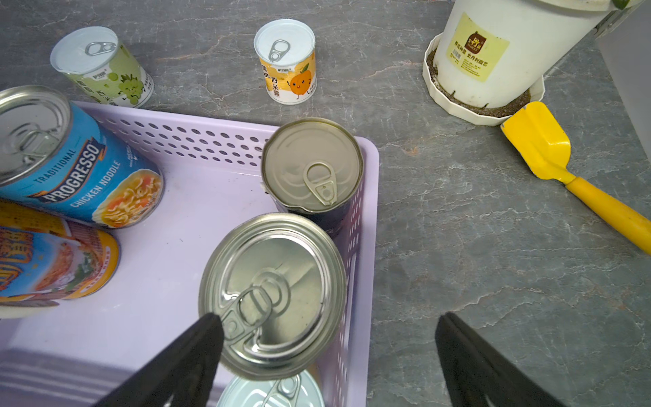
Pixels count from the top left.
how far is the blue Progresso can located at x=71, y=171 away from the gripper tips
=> 0.23 m
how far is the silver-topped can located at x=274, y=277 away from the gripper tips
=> 0.05 m
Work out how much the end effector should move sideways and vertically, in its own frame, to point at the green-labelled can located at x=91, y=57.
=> left 0.28 m, then up 0.11 m
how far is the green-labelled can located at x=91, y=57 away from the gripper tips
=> 0.39 m
